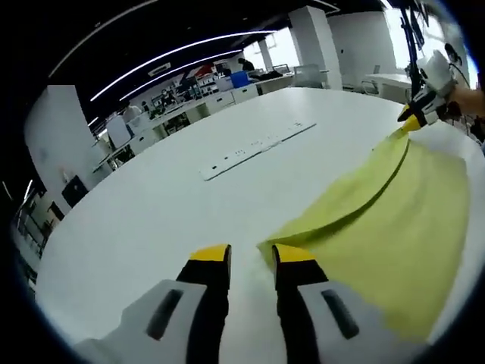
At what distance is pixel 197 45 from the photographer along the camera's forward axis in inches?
158.27

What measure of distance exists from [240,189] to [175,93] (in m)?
6.047

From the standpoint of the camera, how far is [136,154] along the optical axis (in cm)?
166.9

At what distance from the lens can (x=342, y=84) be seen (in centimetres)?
373.7

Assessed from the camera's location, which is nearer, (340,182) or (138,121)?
(340,182)

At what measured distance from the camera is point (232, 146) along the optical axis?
1.226ft

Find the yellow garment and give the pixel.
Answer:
(394, 228)

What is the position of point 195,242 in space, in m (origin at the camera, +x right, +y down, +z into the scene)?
(-0.069, 0.081, 0.182)

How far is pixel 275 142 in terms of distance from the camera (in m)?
0.326

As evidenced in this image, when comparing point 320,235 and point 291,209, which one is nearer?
point 320,235

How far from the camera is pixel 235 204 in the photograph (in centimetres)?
21.9

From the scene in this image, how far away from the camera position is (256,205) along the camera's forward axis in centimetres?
20.5

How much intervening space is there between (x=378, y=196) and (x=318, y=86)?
8.616ft

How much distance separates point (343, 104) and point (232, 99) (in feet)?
6.234

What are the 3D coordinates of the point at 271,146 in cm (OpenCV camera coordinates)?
(4.3, -6.4, 32.0)

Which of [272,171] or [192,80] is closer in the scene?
[272,171]

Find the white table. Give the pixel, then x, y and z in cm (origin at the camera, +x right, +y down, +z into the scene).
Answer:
[174,213], at (-12.4, 5.7, 24.0)

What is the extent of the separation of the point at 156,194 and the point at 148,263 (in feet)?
0.569

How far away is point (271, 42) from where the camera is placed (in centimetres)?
451.9
